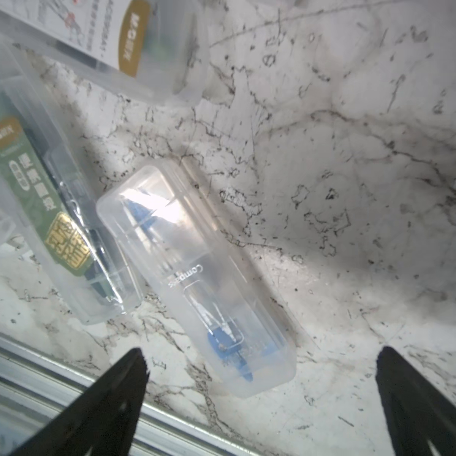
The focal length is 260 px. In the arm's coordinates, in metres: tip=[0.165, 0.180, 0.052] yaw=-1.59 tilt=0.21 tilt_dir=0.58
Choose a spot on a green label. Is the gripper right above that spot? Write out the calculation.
Green label: pixel (7, 143)
Spot straight below the gripper: (272, 293)
Offset right in the image: about -0.119 m
Offset up in the image: about 0.074 m
Image right, in the arm's axes = (cos(yaw), sin(yaw)) = (cos(-1.59), sin(-1.59)) = (-0.019, -1.000)
Image up, in the arm's axes = (-sin(yaw), cos(yaw)) = (1.000, -0.019)
Move = offset right * image right + offset up * image up = -0.119 * (-0.019, -1.000) + 0.074 * (1.000, -0.019) = (0.076, 0.118) m
Goal = tip + move = (0.165, 0.180) + (0.076, 0.118) = (0.241, 0.298) m
Length of the move = sqrt(0.076^2 + 0.118^2) = 0.140 m
Lined up (within 0.02 m)? 0.140 >= 0.02, so no
